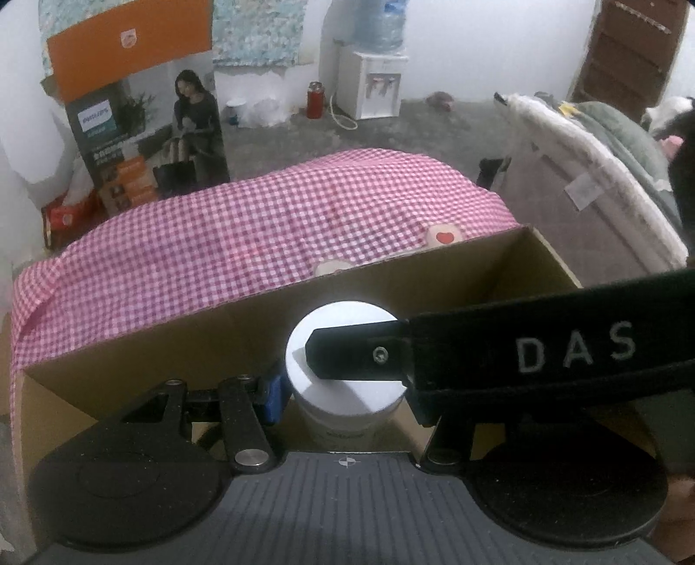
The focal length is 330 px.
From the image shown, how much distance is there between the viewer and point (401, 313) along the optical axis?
203mm

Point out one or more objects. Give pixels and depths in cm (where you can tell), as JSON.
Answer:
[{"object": "cardboard box", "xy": [174, 330], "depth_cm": 13.2}, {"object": "black strap", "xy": [543, 348]}, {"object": "white jar", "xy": [339, 399], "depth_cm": 11.5}, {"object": "water dispenser", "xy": [374, 83]}, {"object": "red flask", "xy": [315, 99], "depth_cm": 138.3}, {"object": "pink checked cloth", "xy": [261, 226], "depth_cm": 30.4}]

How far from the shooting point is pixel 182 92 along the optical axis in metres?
0.698

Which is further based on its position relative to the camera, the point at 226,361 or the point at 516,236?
the point at 516,236

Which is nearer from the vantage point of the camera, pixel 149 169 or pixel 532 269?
pixel 532 269

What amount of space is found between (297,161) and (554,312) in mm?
1296

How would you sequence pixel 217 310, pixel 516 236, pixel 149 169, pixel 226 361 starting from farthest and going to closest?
pixel 149 169
pixel 516 236
pixel 226 361
pixel 217 310

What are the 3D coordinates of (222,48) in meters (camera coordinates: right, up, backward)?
(-0.577, 1.084, -1.091)

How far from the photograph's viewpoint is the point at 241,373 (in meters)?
0.183

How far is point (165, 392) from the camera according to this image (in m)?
0.085

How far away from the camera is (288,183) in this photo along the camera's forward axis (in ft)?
1.103

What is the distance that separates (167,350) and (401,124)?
1.640 metres

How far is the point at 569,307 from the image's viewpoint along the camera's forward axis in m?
0.055

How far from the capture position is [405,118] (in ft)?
5.060

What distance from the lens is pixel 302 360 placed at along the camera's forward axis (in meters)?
0.123

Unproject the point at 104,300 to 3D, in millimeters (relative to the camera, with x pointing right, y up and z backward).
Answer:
(-234, -11, -246)

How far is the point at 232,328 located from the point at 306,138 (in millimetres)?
1370

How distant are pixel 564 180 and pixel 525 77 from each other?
2039mm
